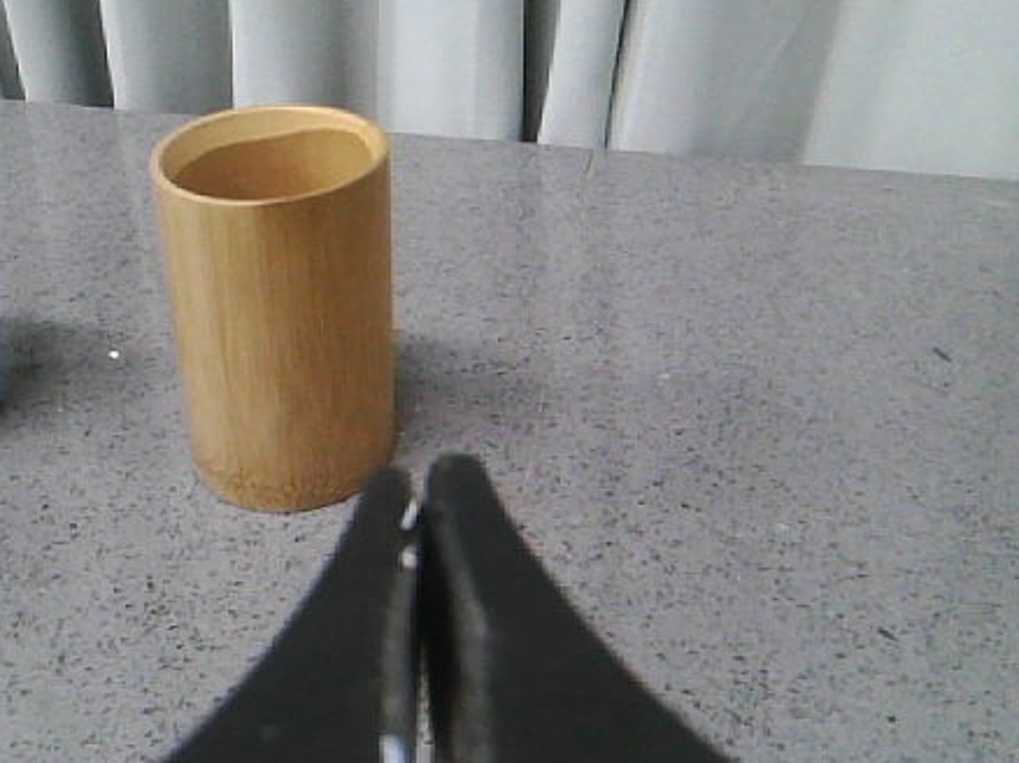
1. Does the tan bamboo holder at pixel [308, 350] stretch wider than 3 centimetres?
yep
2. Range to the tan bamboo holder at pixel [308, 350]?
It's roughly 38.3 centimetres from the lens.
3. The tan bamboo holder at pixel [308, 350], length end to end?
It's 14.6 centimetres long.
